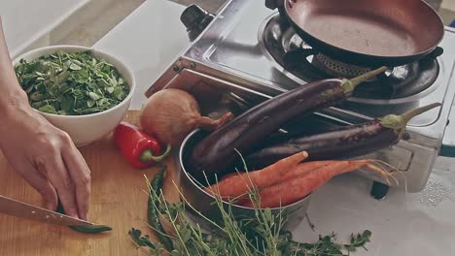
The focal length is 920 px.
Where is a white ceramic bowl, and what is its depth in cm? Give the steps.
Pixel: (92, 120)
Edges: (56, 46), (106, 134)
Size in pixels = sqrt((106 - 56)^2 + (134 - 46)^2) = 101 px
Real size ≈ 13.0 cm
Distance from the camera = focal length * real size / size in pixels = 920 * 13.0 / 101 = 118.4 cm
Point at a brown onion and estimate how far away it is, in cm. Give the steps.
Pixel: (175, 116)
Edges: (140, 113), (229, 119)
Size in pixels = sqrt((229 - 140)^2 + (119 - 113)^2) = 89 px
Real size ≈ 11.8 cm
Distance from the camera = focal length * real size / size in pixels = 920 * 11.8 / 89 = 122.0 cm
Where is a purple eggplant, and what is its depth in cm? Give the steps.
Pixel: (266, 123)
Edges: (189, 164), (385, 67)
Size in pixels = sqrt((385 - 189)^2 + (164 - 67)^2) = 219 px
Real size ≈ 26.9 cm
Distance from the camera = focal length * real size / size in pixels = 920 * 26.9 / 219 = 113.0 cm
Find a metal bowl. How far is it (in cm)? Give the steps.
Pixel: (210, 201)
Edges: (179, 171), (295, 222)
Size in pixels = sqrt((295 - 179)^2 + (222 - 171)^2) = 127 px
Real size ≈ 15.2 cm
Distance from the camera = focal length * real size / size in pixels = 920 * 15.2 / 127 = 110.1 cm
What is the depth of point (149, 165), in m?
1.22
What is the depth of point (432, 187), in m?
1.26
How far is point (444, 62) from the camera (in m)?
1.32
